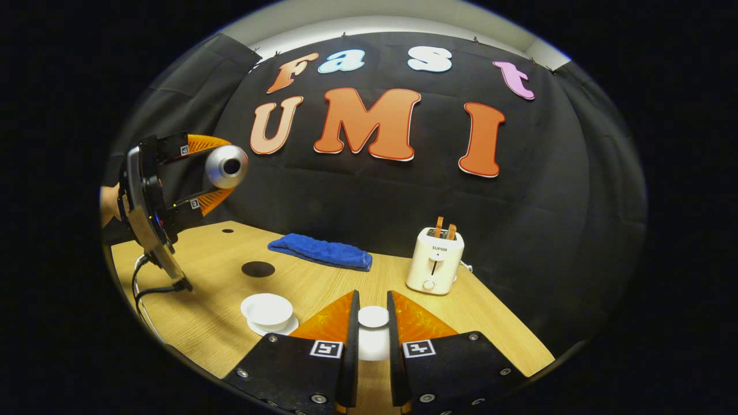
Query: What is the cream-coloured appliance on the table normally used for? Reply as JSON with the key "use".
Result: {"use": "toasting bread"}
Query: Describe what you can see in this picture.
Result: A fisheye view shows your gripper holding a white object over a wooden table with a toaster, a blue cloth and white dishware, while another gripper on the left holds a silver object in front of a black backdrop with colourful letters.
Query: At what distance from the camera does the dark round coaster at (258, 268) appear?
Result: 16.8 inches.
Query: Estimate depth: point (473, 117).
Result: 18.7 inches.
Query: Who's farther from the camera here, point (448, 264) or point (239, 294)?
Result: Point (448, 264).
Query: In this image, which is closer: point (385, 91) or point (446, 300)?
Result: Point (446, 300).
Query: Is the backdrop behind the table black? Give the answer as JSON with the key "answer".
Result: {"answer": "yes"}
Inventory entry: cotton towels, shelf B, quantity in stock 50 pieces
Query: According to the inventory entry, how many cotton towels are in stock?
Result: There are 50 pieces in stock.
